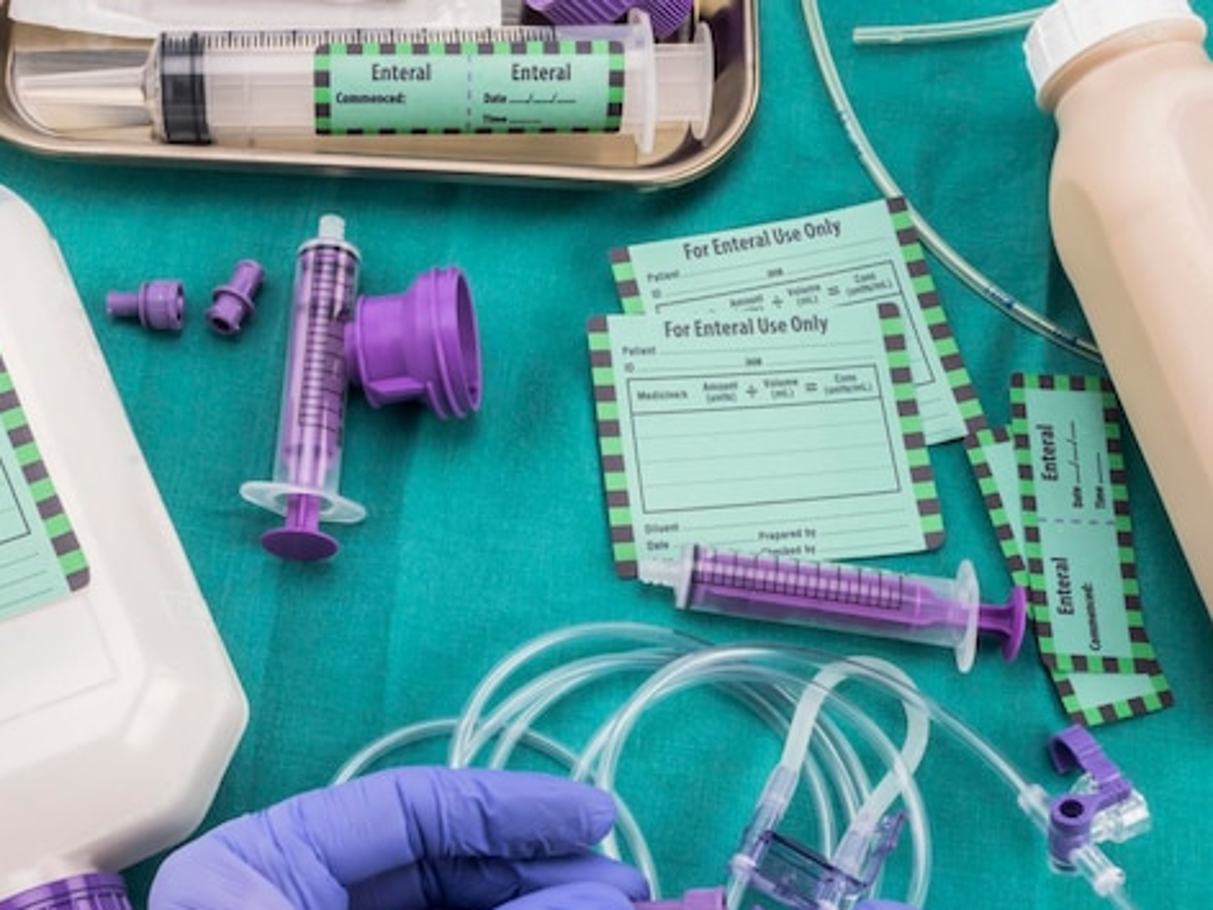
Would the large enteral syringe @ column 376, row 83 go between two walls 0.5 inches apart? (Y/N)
N.

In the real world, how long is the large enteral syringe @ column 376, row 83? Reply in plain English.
I'd guess 8.4 inches.

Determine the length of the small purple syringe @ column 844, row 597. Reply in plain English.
Around 4.5 inches long.

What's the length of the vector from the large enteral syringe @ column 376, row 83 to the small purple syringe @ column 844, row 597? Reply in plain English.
They're about 8.3 inches apart.

